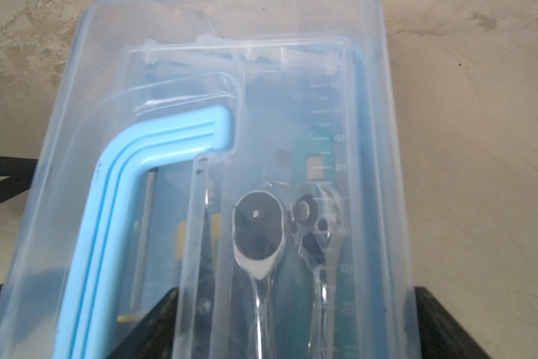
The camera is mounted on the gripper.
- Which horizontal and vertical shift centers the end effector on the blue handle at (144, 170)?
(1) left 6.1 cm, then down 2.8 cm
(2) right 6.1 cm, then up 2.8 cm
(3) left 6.1 cm, then up 2.8 cm
(4) right 6.1 cm, then down 2.8 cm
- 3
- What's the approach-axis offset to the blue handle at (144, 170) from the fingertips?
(1) 2.1 cm
(2) 3.9 cm
- 2
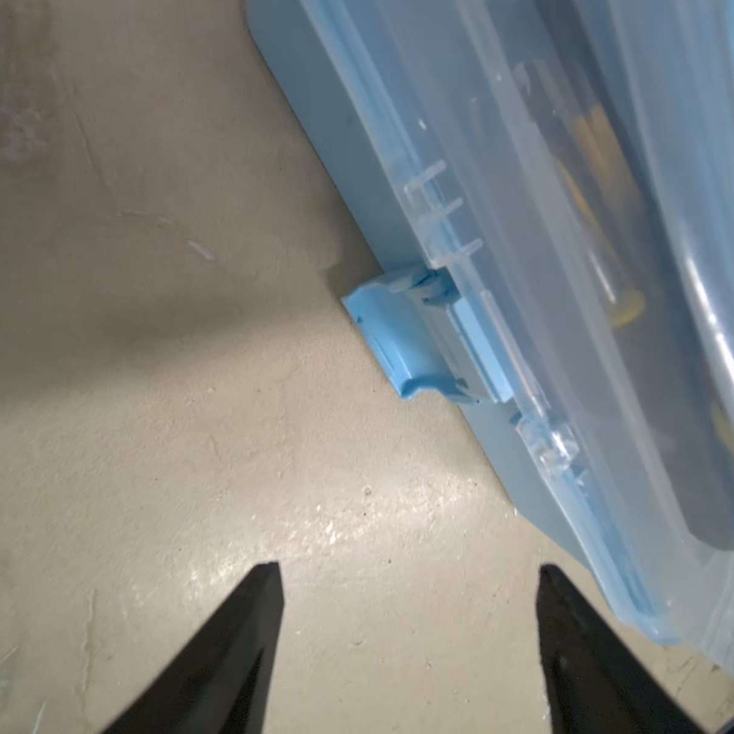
- Which horizontal and vertical shift centers the end effector on the blue latch at (407, 337)?
(1) right 0.2 cm, then down 2.3 cm
(2) right 0.2 cm, then up 2.3 cm
- 2
- What's the approach-axis offset to the blue latch at (407, 337) from the fingertips?
(1) 8.2 cm
(2) 4.7 cm
- 1
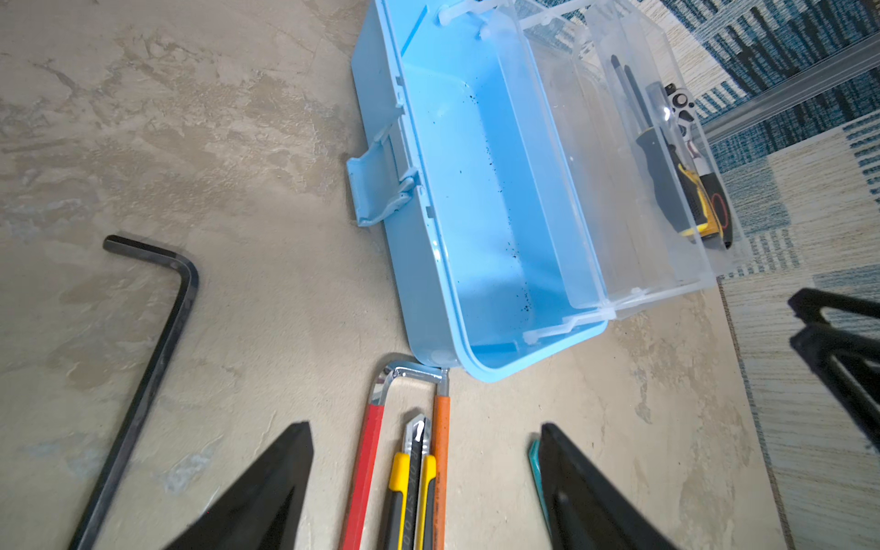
- Which horizontal and vertical shift centers the end effector on the orange hex key at (440, 453)?
(1) right 1.4 cm, then up 11.4 cm
(2) right 1.4 cm, then down 11.4 cm
- 2
- What's the approach-axis offset to the black hex key at (151, 382) from the fingertips?
(1) 5.3 cm
(2) 10.9 cm
(3) 22.4 cm
- 1
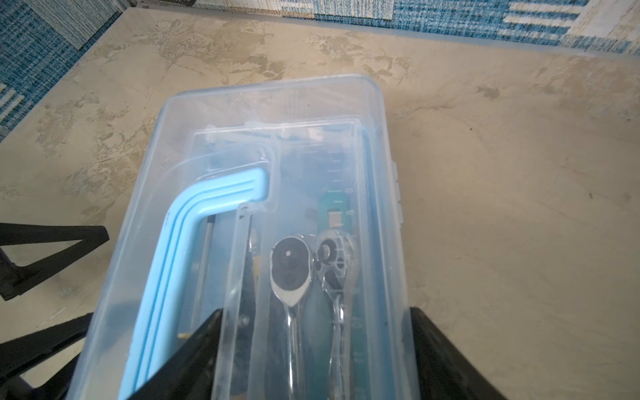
- Which horizontal and vertical shift centers the end effector on the handle at (194, 221)?
(1) right 6.6 cm, then up 2.0 cm
(2) left 6.6 cm, then up 2.0 cm
- 2
- What's the approach-axis offset to the handle at (194, 221) from the fingertips?
(1) 3.0 cm
(2) 4.5 cm
- 2
